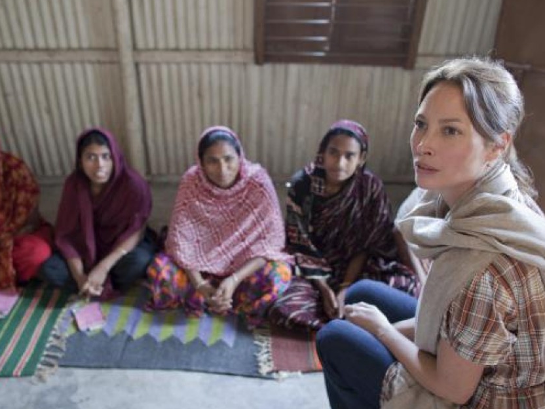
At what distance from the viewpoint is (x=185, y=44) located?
3.06 m

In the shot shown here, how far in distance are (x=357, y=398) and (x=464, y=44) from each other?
276 centimetres

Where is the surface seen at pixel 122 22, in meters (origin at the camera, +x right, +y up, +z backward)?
(-1.01, 1.23, -2.89)

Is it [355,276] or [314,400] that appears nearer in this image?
[314,400]

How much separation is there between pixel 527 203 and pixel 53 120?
3312 millimetres

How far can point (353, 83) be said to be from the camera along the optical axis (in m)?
3.23

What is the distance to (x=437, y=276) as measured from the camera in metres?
1.02

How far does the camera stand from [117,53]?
3070mm

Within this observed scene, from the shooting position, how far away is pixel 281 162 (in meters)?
3.58

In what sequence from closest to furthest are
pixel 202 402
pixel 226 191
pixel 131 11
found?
1. pixel 202 402
2. pixel 226 191
3. pixel 131 11

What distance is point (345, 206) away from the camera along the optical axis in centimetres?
222

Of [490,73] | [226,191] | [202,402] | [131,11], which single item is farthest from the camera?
[131,11]

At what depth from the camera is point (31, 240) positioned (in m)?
2.32

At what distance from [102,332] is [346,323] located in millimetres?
1274

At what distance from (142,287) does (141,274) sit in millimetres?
82

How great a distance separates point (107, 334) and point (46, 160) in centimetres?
209

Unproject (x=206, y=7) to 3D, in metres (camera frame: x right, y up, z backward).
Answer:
(-0.45, 1.35, -2.94)

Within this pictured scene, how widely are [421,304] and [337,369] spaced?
39cm

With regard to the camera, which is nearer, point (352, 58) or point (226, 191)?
point (226, 191)

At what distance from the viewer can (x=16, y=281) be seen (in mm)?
2314

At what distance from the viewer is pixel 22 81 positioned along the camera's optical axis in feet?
10.4

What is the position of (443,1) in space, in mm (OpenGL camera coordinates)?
(1151, 1370, -2956)

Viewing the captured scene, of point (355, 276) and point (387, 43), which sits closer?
point (355, 276)
